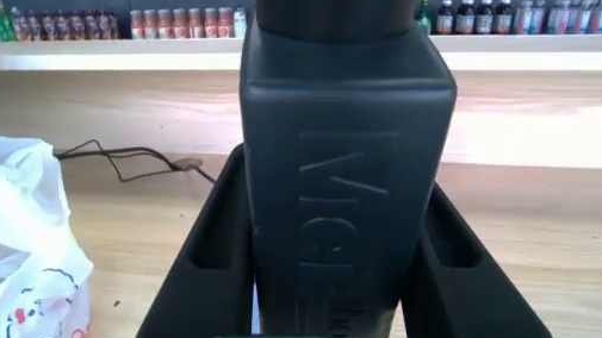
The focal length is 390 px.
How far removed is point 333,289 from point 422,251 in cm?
2.1

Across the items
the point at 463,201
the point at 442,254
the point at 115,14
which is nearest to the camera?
the point at 442,254

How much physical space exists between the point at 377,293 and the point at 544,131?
549 millimetres

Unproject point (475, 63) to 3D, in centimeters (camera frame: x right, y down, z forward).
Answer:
(18.2, -11.0, 41.2)

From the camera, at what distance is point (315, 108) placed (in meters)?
0.060

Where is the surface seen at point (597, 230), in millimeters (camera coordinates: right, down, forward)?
(315, 65, 420)

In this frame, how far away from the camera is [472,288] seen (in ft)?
0.240

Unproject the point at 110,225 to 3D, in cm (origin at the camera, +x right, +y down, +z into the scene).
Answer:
(-22.0, 6.6, 44.6)

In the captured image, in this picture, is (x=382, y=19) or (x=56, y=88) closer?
(x=382, y=19)

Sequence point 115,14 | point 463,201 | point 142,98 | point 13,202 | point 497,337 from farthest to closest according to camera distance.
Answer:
point 115,14 > point 142,98 > point 463,201 > point 13,202 > point 497,337

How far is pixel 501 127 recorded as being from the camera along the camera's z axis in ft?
1.773

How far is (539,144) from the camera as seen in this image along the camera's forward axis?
1.781ft

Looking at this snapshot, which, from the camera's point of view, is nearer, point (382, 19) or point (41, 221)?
point (382, 19)

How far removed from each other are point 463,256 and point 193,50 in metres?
0.449

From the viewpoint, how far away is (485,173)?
1.769 ft

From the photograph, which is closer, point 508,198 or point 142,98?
point 508,198

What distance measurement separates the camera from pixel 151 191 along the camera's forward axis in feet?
1.695

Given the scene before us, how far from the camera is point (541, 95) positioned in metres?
0.511

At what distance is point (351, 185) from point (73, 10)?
247.5 cm

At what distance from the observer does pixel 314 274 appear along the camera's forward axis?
0.084 metres

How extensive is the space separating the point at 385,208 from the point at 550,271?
0.374m

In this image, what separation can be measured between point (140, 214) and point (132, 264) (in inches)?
3.72

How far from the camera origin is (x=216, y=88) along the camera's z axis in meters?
0.569
